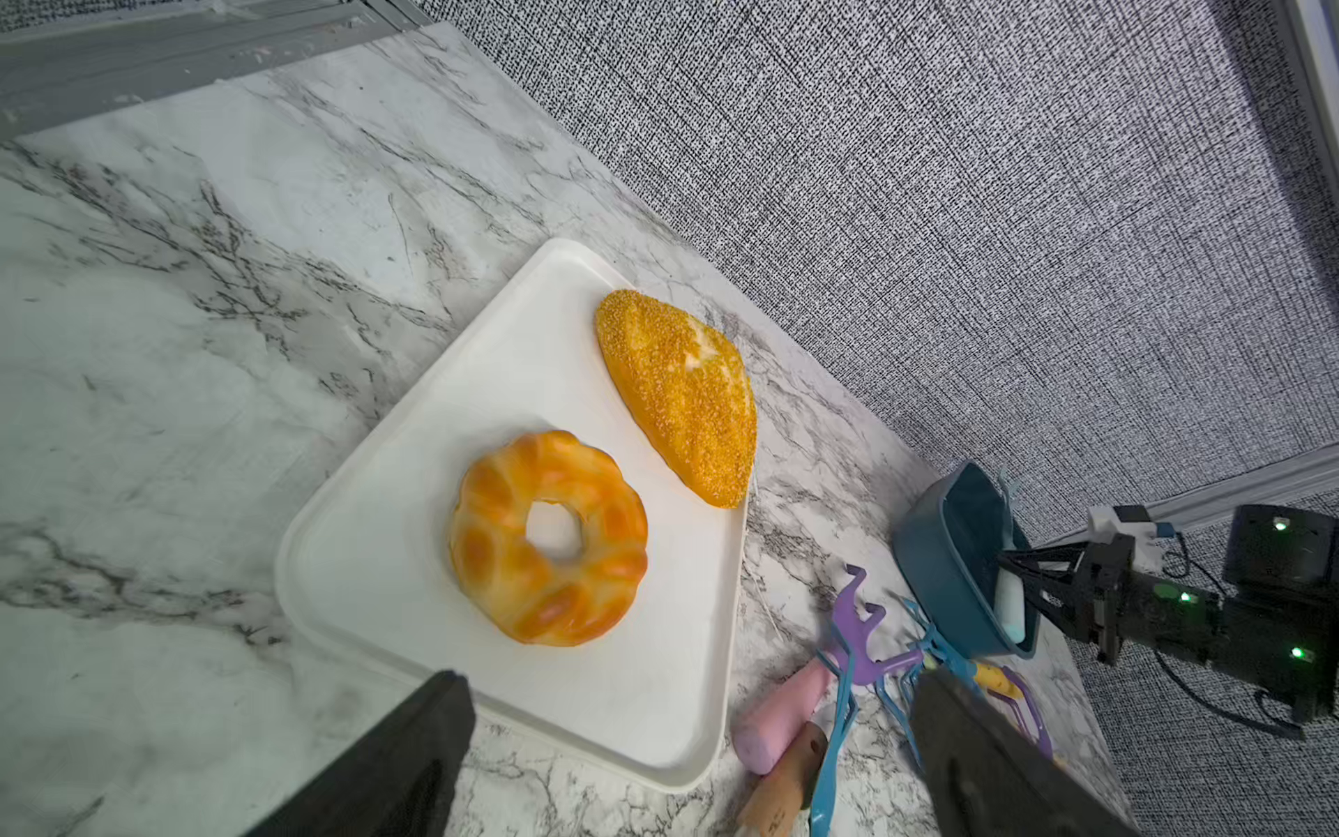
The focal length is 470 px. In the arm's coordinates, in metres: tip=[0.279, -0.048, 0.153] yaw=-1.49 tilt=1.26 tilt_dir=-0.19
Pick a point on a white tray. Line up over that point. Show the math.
White tray: at (625, 699)
Where the gripper would land: (448, 762)
Gap right in the image ≈ 0.077 m
Gap up in the image ≈ 0.030 m
Image right, in the arm's axes = (cos(yaw), sin(yaw)) = (cos(-1.49), sin(-1.49)) = (0.081, -0.997)
Image up, in the arm's axes = (-sin(yaw), cos(yaw)) = (0.997, 0.081)
Move = gap right × image right + gap up × image up = 0.077 × (0.081, -0.997) + 0.030 × (0.997, 0.081) = (0.036, -0.074) m
Goal = tip + move = (0.279, -0.048) + (0.036, -0.074) = (0.315, -0.122) m
Length of the move = √(0.036² + (-0.074)²) = 0.082 m
Lined up before moving (within 0.02 m)? 0.082 ≥ 0.02, so no
